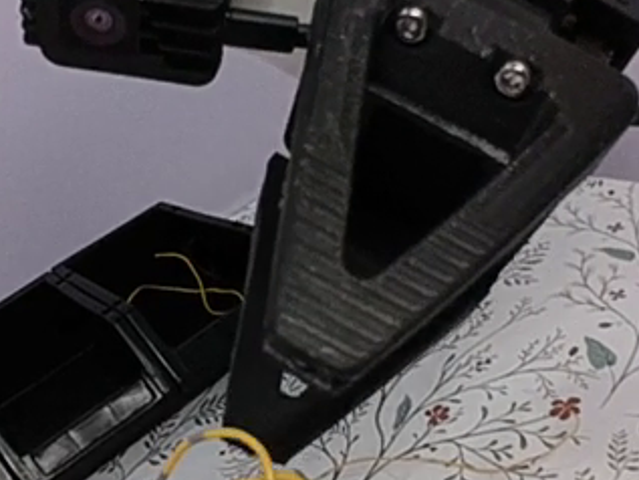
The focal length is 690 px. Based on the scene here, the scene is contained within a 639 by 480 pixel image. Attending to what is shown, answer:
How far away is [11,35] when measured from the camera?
57.3 centimetres

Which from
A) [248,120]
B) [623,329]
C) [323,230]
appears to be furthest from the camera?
[248,120]

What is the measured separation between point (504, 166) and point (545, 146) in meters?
0.011

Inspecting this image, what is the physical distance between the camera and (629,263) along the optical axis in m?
0.463

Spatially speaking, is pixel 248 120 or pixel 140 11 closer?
pixel 140 11

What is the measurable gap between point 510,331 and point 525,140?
0.341m

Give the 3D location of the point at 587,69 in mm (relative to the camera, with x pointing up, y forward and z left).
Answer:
(31, 117, -50)

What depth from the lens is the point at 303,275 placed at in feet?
0.319

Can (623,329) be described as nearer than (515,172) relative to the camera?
No

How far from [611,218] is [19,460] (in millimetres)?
465

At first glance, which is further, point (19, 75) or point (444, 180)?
point (19, 75)

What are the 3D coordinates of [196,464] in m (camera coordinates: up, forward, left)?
(-0.142, 0.412, 0.076)

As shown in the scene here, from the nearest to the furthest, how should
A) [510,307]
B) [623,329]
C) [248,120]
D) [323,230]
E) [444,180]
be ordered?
[323,230] < [444,180] < [623,329] < [510,307] < [248,120]

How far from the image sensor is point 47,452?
39.1cm

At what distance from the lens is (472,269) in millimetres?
102

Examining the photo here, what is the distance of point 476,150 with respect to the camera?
0.401 feet

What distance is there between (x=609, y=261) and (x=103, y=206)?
47.6 cm

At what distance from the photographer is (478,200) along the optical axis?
0.106 m

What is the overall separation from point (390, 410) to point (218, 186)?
41.7 centimetres

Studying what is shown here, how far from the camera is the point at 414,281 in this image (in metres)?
0.100

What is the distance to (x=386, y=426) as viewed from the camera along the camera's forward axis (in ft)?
1.315

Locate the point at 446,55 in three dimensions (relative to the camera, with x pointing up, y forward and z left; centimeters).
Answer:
(3.3, 11.9, -2.3)

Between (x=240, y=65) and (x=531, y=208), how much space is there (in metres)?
0.682
